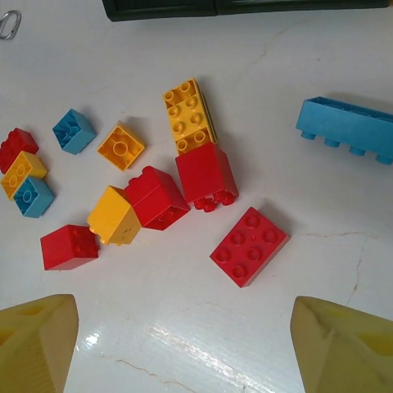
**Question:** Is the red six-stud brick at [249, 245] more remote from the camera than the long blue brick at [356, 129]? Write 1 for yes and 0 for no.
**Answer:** 1

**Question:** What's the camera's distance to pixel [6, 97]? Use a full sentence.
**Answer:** Pixel [6, 97] is at a depth of 41.5 cm.

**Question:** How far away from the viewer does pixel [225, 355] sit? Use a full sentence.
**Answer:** The depth of pixel [225, 355] is 23.6 cm.

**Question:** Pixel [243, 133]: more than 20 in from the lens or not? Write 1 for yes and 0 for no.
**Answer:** 0

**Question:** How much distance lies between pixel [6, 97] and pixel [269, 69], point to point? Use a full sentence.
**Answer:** The direct distance between pixel [6, 97] and pixel [269, 69] works out to 35.0 cm.

